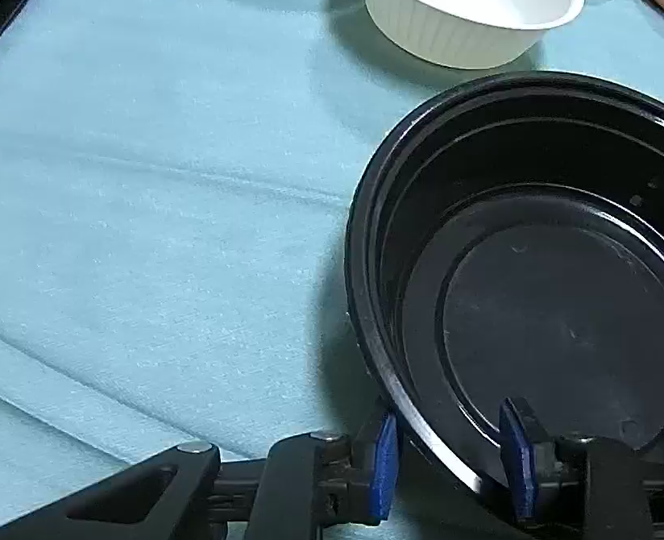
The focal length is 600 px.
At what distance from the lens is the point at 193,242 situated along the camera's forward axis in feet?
0.69

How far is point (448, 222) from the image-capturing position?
0.20 metres

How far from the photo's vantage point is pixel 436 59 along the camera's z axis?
0.855 feet

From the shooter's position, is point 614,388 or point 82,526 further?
point 614,388

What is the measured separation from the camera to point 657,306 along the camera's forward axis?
0.20 meters

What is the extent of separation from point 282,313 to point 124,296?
54 millimetres

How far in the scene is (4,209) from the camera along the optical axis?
0.675 ft

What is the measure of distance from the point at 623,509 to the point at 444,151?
0.13m

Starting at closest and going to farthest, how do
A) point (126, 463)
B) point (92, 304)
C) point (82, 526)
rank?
point (82, 526)
point (126, 463)
point (92, 304)

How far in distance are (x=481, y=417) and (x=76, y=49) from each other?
23.4 centimetres

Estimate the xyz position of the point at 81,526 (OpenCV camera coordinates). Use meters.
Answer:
(-0.036, 0.034, 0.073)

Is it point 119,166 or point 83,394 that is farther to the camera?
point 119,166

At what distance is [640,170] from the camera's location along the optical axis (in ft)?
0.66

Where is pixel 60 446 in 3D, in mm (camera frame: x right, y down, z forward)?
(-86, 53, 168)

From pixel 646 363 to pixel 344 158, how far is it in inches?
5.48

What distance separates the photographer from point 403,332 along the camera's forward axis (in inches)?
7.16

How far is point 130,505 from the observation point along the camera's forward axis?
0.09m
